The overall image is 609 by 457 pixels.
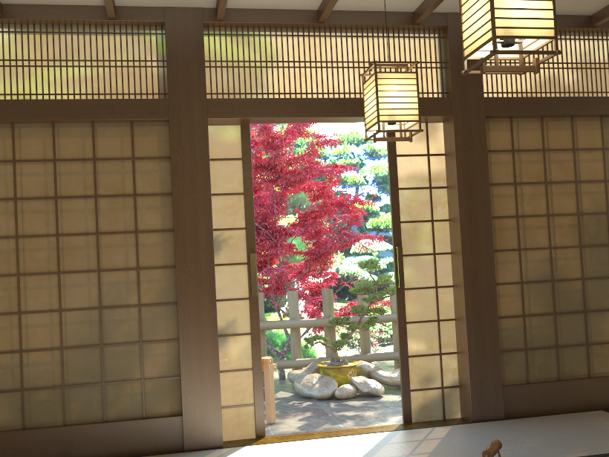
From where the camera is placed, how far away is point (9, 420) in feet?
13.8

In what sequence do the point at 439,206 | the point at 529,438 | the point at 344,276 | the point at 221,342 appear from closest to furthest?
the point at 529,438 → the point at 221,342 → the point at 439,206 → the point at 344,276

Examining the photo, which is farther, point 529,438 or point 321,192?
point 321,192

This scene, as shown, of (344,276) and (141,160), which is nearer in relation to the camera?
(141,160)

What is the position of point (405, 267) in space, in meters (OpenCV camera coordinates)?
(0.75, 0.29, 4.92)

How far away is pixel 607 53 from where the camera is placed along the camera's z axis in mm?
5254

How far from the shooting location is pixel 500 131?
503 centimetres

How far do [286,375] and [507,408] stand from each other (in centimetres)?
401

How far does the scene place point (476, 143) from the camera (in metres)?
4.88

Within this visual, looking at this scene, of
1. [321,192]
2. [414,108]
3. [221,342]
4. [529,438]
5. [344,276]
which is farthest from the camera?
[344,276]

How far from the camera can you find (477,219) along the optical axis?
484 cm

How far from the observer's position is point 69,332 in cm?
432

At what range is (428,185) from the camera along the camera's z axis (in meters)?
5.00

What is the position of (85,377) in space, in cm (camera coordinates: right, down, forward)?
(-145, 99, 432)

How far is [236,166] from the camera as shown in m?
4.72

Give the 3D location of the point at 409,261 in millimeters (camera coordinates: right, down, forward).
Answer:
(784, 245, 4932)

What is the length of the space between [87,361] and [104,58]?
2.05m

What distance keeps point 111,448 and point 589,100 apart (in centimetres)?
429

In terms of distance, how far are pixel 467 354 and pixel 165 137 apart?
2.64 meters

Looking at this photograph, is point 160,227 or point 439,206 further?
point 439,206

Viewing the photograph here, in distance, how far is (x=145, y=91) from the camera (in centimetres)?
452

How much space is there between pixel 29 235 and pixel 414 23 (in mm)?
3081

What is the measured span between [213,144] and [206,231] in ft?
2.19
